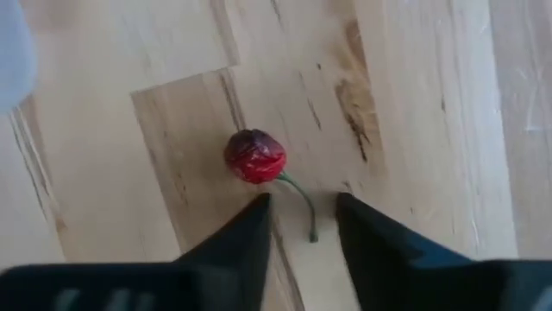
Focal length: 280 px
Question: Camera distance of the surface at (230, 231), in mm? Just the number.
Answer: 72

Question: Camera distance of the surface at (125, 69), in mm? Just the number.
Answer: 100

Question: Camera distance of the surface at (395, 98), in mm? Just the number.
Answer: 98

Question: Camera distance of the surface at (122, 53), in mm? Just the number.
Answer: 99

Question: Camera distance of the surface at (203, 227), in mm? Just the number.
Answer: 110

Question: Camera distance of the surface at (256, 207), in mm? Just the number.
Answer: 89

